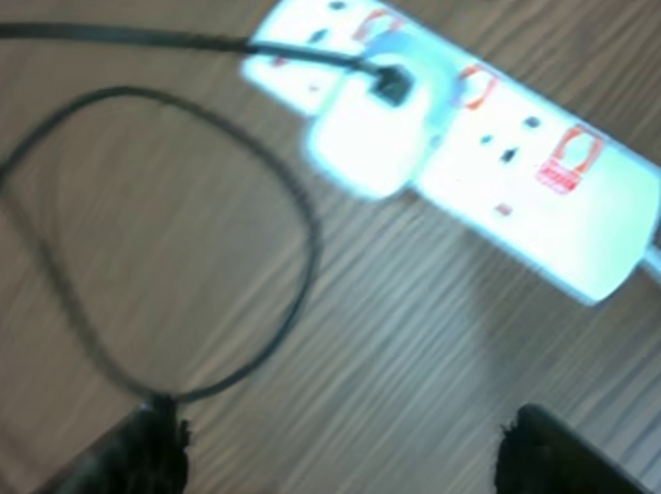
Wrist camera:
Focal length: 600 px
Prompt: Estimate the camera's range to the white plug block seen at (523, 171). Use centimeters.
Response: approximately 26.8 cm

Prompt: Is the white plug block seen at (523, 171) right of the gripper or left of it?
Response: right

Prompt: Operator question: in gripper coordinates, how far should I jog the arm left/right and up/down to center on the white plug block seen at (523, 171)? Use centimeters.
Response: right: 7.2 cm / down: 2.3 cm

